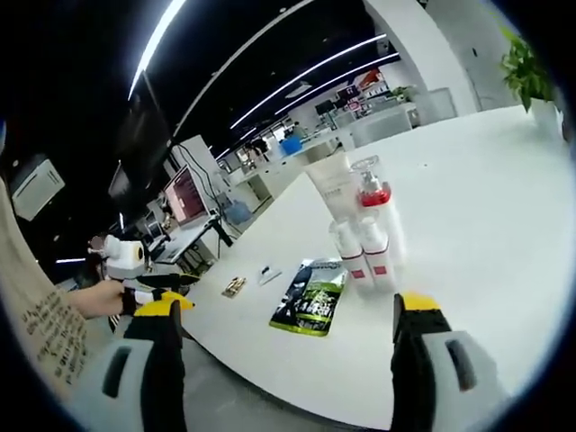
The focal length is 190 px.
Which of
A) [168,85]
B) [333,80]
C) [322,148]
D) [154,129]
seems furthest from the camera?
[333,80]

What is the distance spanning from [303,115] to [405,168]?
5268 mm

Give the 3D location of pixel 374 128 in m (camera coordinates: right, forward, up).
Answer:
(0.561, 1.016, 0.553)

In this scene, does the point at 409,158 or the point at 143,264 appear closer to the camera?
the point at 143,264

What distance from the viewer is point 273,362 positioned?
8.23 inches

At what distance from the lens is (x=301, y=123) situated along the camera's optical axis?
5.08 m

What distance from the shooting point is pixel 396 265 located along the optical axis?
23.3 cm

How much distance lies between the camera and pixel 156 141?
504 mm

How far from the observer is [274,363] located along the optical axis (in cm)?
20.7

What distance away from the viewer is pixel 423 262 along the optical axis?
218 millimetres

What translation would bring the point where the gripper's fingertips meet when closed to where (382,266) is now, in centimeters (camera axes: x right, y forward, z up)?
(10.2, 6.8, -0.5)

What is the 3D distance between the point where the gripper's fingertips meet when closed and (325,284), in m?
0.19

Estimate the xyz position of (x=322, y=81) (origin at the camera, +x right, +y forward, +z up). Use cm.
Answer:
(104.6, 439.6, 386.5)

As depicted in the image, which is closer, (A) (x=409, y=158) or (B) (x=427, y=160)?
(B) (x=427, y=160)

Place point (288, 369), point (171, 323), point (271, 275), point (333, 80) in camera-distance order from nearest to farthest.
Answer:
point (171, 323)
point (288, 369)
point (271, 275)
point (333, 80)

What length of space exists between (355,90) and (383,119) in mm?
3945

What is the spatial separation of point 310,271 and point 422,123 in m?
1.88

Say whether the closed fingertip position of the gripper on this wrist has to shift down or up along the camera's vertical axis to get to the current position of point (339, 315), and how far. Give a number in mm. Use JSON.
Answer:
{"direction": "down", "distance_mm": 86}

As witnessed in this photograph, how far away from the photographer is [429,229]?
0.26 meters

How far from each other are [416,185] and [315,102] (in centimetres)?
538.7

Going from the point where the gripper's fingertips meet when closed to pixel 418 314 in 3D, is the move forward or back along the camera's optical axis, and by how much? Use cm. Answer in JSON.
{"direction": "back", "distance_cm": 6.1}

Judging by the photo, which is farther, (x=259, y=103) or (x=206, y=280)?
(x=259, y=103)

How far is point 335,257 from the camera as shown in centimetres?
34.8

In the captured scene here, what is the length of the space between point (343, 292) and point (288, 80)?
4.90m

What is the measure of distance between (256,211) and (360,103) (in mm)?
3612

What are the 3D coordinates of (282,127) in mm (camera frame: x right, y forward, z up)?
(-125, 5195, 2613)

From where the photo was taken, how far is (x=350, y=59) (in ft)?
12.09
